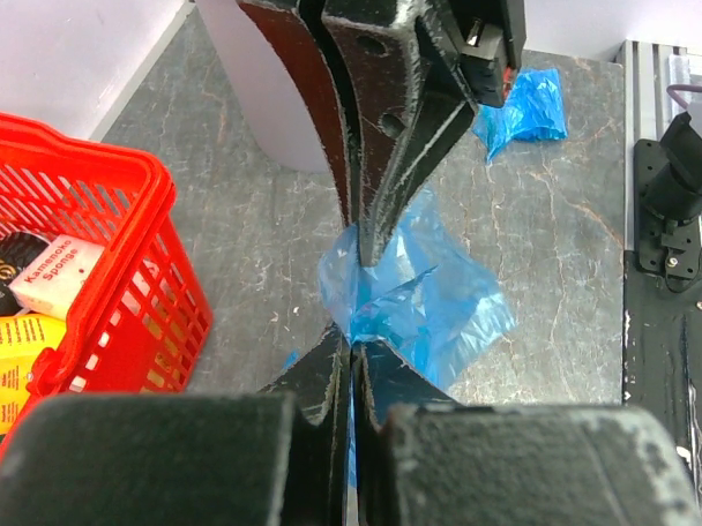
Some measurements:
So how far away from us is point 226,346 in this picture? It's 49.3cm away.
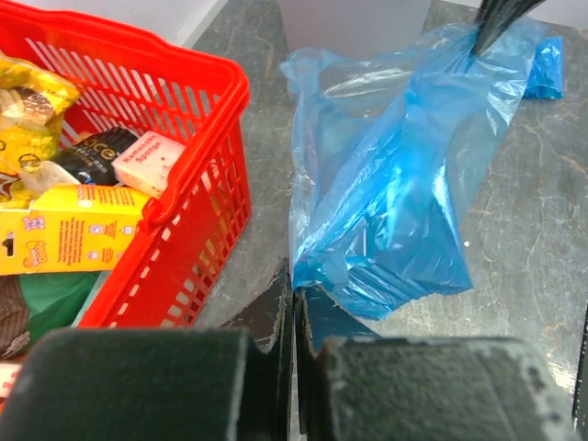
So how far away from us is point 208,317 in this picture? It's 45.9cm away.
